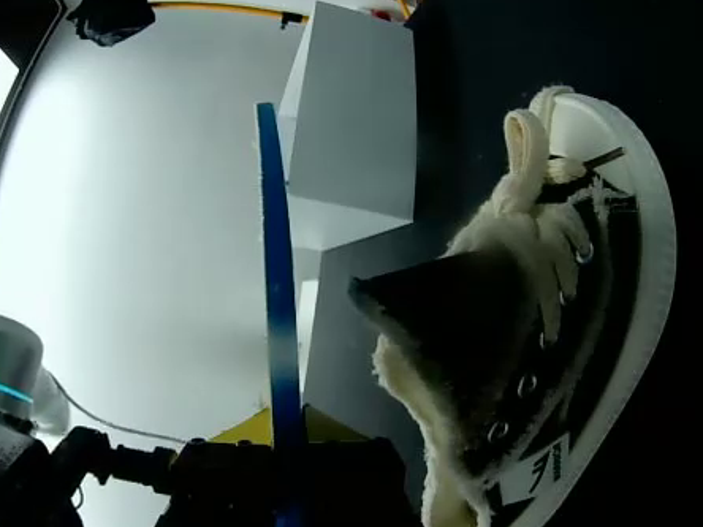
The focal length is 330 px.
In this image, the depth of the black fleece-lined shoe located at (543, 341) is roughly 0.100 metres.
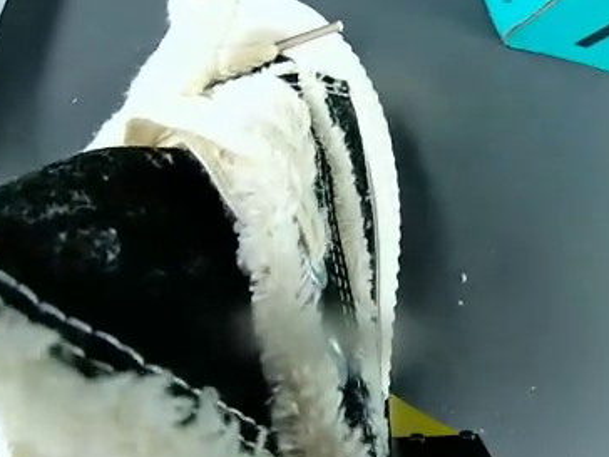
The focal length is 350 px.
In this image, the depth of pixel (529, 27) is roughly 0.164 metres.
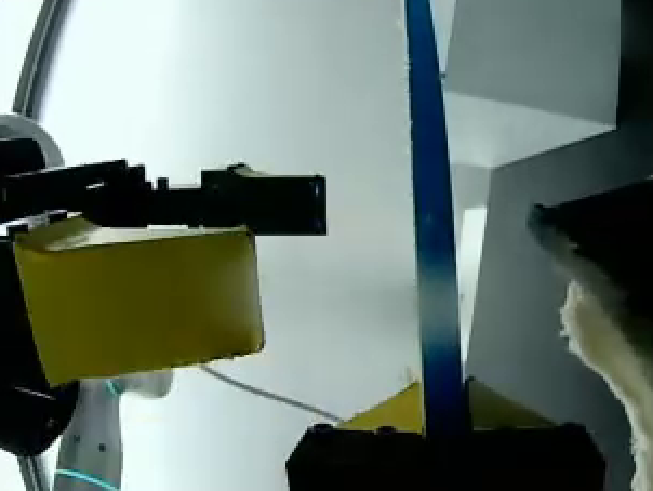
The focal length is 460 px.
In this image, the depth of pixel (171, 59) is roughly 1.609 metres.
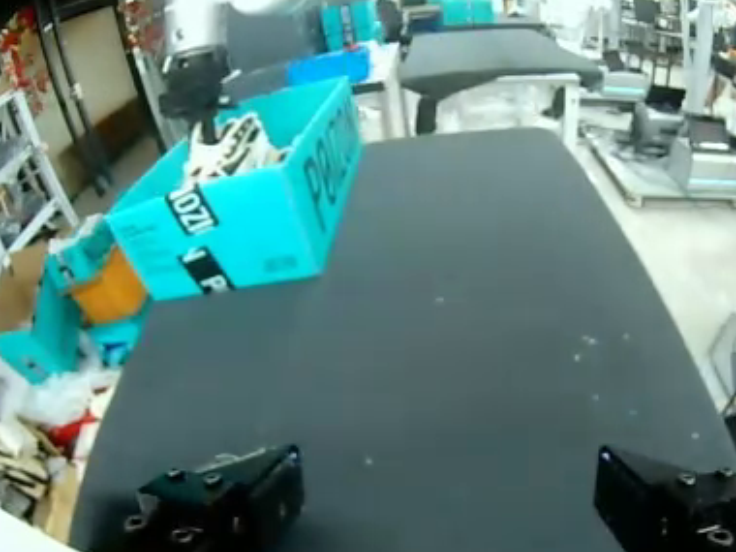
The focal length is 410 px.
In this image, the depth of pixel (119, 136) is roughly 2.984 metres.
